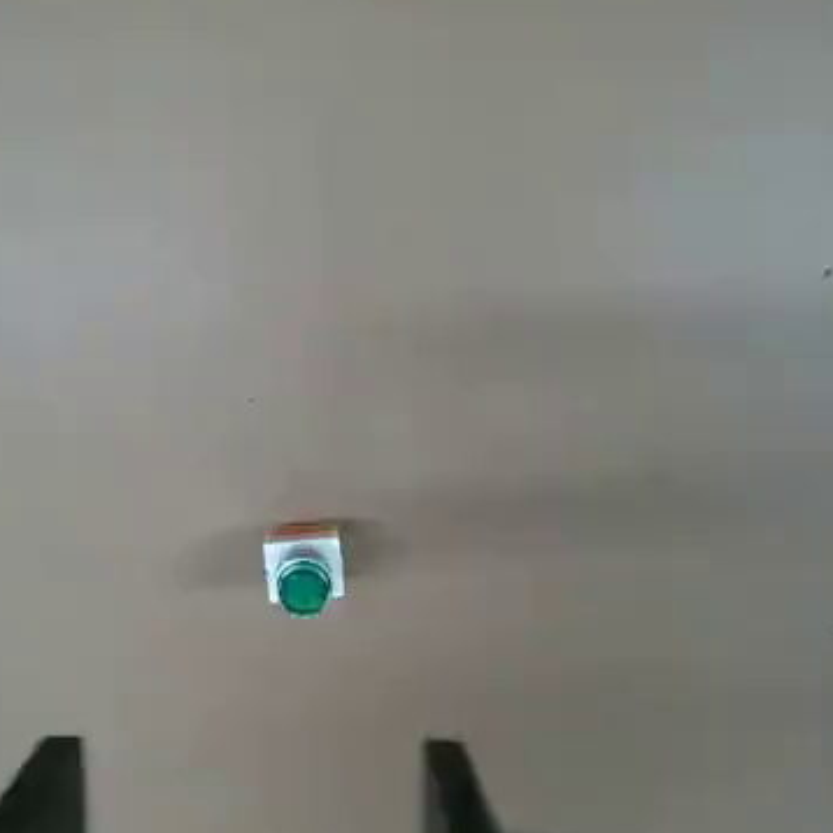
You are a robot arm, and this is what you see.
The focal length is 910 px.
aligned with the green button switch at (303, 575) within 5 centimeters?
A. Yes
B. No
Answer:
A
how far in front of the tool tip is the green button switch at (303, 575), along the approach
A. 54.1 centimeters
B. 24.7 centimeters
Answer:
B
